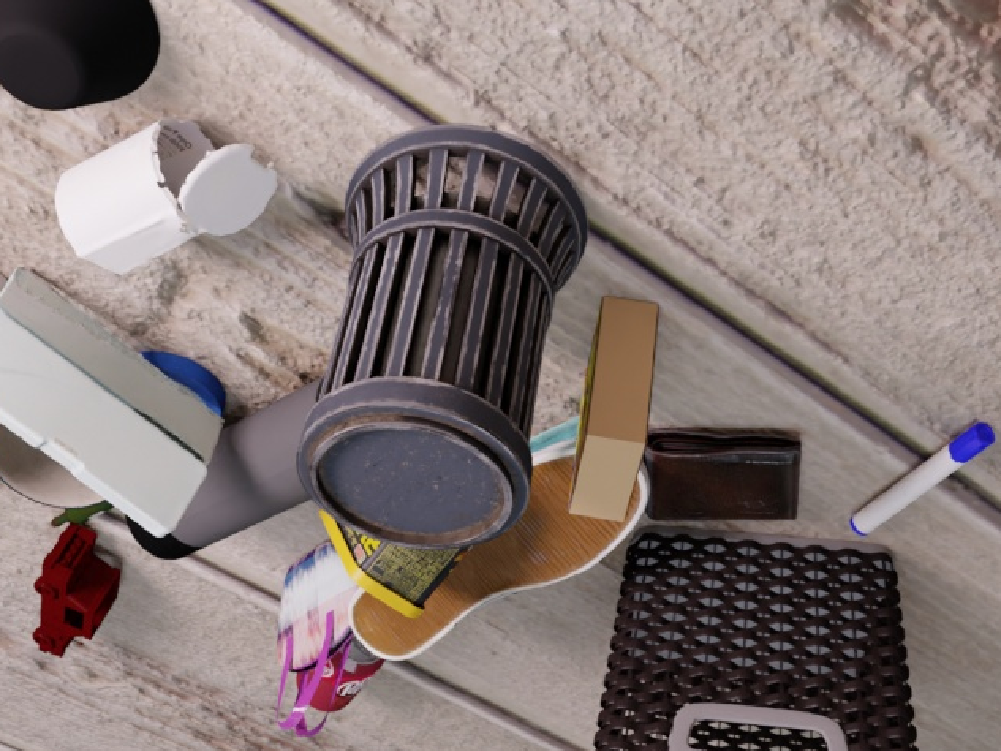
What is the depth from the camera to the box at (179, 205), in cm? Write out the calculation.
Opposite edges: (67, 241), (270, 167)
Physical size parallel to the image plane: about 14.0 cm
Size in pixels = sqrt((270 - 67)^2 + (241 - 167)^2) = 216 px
Focal length: about 1450 px
Distance = focal length * physical size / size in pixels = 1450 * 14.0 / 216 = 94.0 cm
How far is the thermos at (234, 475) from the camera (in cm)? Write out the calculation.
Opposite edges: (141, 545), (317, 383)
Physical size parallel to the image plane: about 19.4 cm
Size in pixels = sqrt((317 - 141)^2 + (545 - 383)^2) = 239 px
Distance = focal length * physical size / size in pixels = 1450 * 19.4 / 239 = 117.7 cm
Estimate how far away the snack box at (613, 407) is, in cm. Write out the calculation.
Opposite edges: (629, 298), (600, 520)
Physical size parallel to the image plane: about 15.5 cm
Size in pixels = sqrt((629 - 600)^2 + (520 - 298)^2) = 224 px
Distance = focal length * physical size / size in pixels = 1450 * 15.5 / 224 = 100.3 cm
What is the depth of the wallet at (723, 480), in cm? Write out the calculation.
Opposite edges: (647, 474), (800, 474)
Physical size parallel to the image plane: about 11.9 cm
Size in pixels = 800 - 647 = 153 px
Distance = focal length * physical size / size in pixels = 1450 * 11.9 / 153 = 112.8 cm
